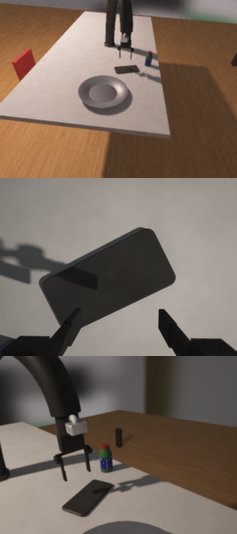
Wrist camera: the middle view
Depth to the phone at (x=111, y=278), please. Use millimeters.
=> around 199 millimeters
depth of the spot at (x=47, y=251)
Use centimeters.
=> around 21.0 centimeters
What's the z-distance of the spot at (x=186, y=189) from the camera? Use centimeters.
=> around 19.6 centimeters
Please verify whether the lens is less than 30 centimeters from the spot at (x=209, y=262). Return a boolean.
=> true
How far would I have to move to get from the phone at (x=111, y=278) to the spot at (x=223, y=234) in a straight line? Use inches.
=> around 5.8 inches
